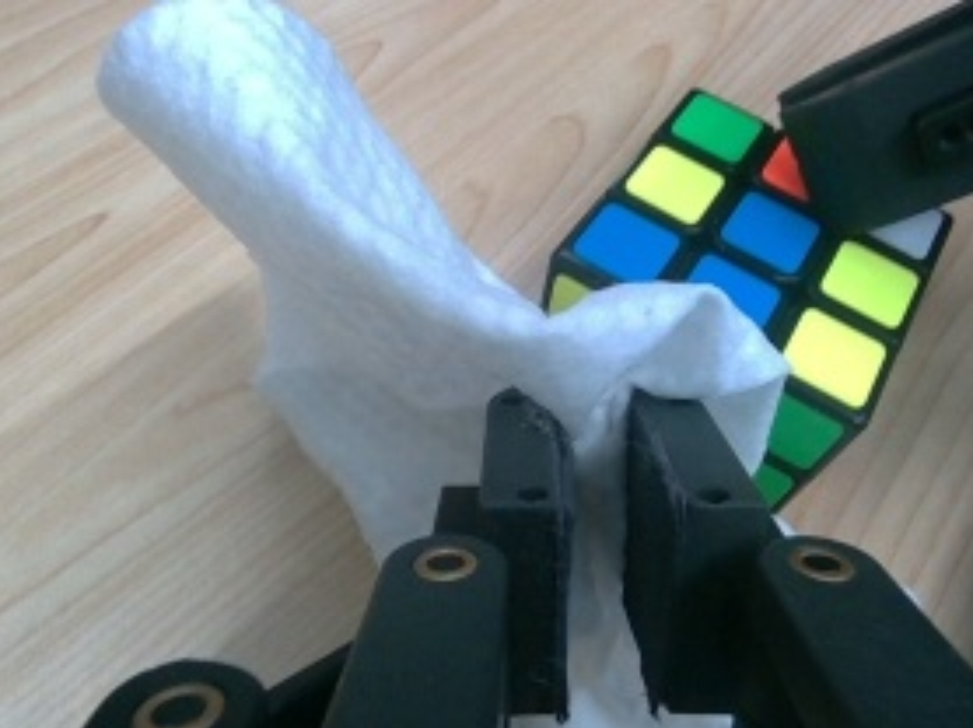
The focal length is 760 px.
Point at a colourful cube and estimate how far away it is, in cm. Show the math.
Pixel: (705, 218)
Opposite edges: (632, 166), (883, 379)
Span in the image = √((883 - 632)² + (379 - 166)²) = 329 px
Actual span ≈ 5.5 cm
Depth = focal length · actual span / span in the image = 760 · 5.5 / 329 = 12.7 cm
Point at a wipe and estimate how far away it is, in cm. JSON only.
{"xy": [253, 113], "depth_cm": 7.2}
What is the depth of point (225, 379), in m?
0.169
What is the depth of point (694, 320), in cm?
7.7
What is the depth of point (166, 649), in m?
0.140
